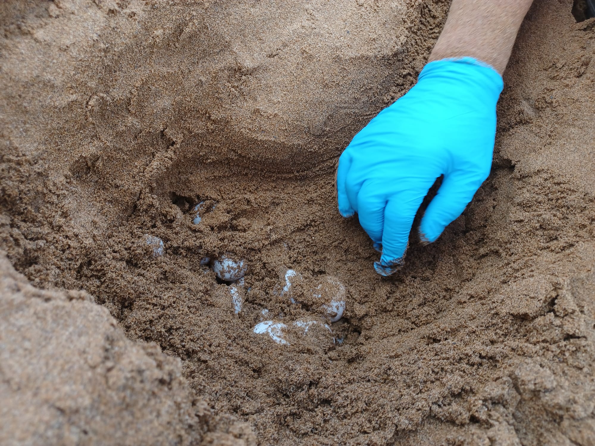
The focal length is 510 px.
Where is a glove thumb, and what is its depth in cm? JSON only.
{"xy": [448, 202], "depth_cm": 41.1}
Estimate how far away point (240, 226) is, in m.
0.453
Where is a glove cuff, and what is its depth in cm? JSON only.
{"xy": [464, 73], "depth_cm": 43.4}
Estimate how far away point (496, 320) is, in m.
0.363
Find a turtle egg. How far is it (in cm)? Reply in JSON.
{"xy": [331, 297], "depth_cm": 43.0}
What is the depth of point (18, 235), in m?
0.347
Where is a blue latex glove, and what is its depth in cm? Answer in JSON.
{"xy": [420, 155], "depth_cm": 41.1}
